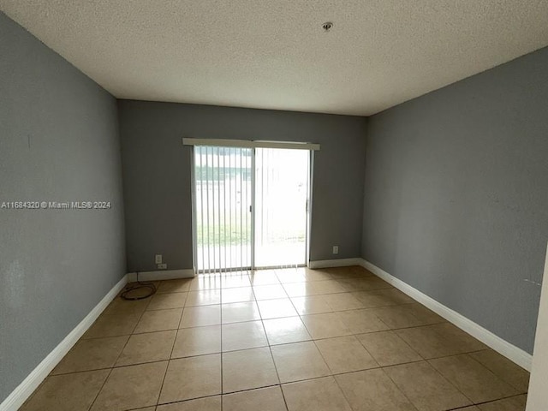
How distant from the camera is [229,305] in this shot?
8.86 ft

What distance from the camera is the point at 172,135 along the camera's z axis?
10.3 feet

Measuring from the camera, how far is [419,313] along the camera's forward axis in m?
2.58

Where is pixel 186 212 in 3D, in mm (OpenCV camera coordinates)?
(-1172, 97, 3299)

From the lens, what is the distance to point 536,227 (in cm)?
176

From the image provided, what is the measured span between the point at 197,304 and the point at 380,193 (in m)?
2.76

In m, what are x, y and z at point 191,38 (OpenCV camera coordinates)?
(-0.55, -1.12, 1.66)

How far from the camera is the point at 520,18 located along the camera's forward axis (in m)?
1.40

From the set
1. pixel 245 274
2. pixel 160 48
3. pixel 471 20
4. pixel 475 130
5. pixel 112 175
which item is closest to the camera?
pixel 471 20

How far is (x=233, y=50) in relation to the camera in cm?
181

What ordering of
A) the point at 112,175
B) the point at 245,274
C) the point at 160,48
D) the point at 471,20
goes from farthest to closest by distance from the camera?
the point at 245,274 → the point at 112,175 → the point at 160,48 → the point at 471,20

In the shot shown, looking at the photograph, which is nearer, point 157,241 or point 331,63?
point 331,63

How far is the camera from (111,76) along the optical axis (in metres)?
2.30

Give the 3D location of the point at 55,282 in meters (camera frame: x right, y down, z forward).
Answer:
(-1.61, 0.57, 1.82)

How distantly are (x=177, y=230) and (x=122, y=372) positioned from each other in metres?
1.77

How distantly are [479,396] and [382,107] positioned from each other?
2.99m

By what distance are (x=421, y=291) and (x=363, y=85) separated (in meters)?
2.32

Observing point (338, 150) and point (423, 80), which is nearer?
point (423, 80)

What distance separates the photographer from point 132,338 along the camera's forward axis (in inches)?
84.4

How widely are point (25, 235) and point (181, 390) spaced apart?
1405 mm

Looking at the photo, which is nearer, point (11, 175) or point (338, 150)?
point (11, 175)

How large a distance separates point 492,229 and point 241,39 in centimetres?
244

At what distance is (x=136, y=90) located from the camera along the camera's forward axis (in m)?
2.67
